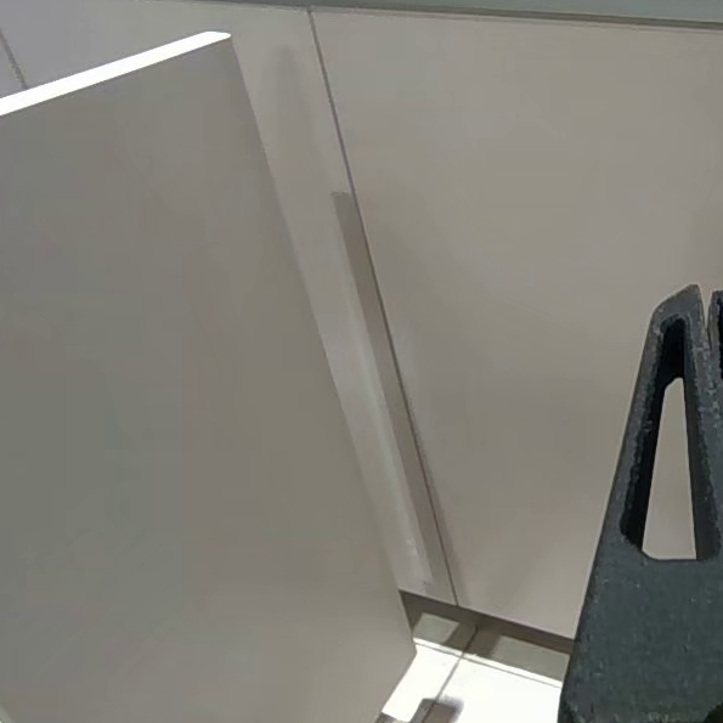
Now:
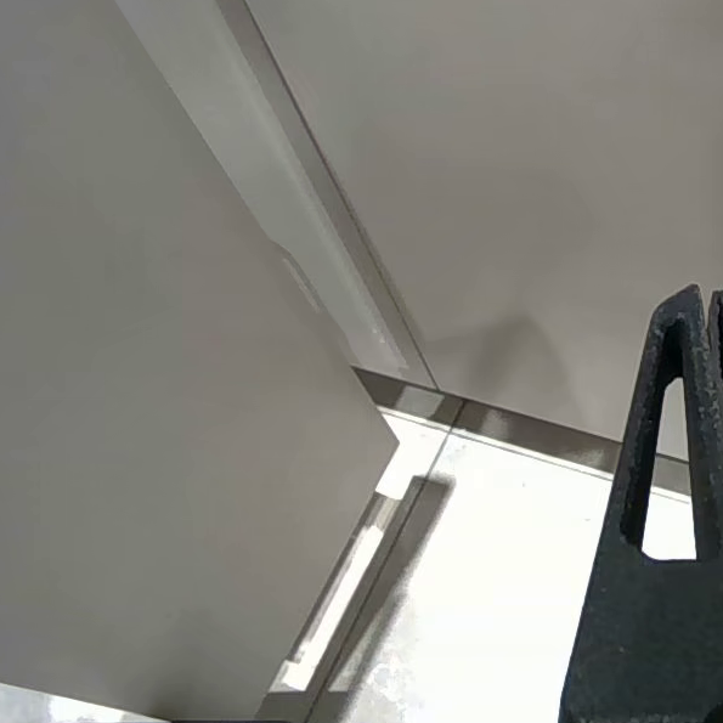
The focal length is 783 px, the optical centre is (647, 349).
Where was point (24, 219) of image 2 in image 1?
[209, 390]
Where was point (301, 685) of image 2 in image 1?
out of view
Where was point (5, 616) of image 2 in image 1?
out of view
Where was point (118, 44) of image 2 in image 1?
[292, 283]
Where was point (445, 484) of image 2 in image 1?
[453, 707]
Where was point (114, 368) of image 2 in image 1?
[229, 519]
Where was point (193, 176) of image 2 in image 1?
[313, 381]
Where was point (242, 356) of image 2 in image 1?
[314, 534]
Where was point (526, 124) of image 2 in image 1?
[563, 349]
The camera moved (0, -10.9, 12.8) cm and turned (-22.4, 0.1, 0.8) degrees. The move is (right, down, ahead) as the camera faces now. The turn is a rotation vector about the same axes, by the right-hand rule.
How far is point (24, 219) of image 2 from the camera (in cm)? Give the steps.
Same point in image 1: (209, 390)
Lens distortion: small
With the camera's turn undone = (209, 390) rotated by (22.4, -0.1, -0.8) degrees = (181, 80)
Shift in x = 181 - 24 = 157 px
Pixels from centre = 181 - 647 = -466 px
Depth = (focal length · move right - pixels from centre · move ahead) / shift = (783 · 0 - (-466) · 12.8) / 157 = (0 - (-5964.8)) / 157 = 5964.8 / 157 = 38.0 cm
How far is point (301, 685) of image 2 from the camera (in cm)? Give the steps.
Same point in image 1: out of view, so can't triangulate
Depth by eye ≈ 77.1 cm
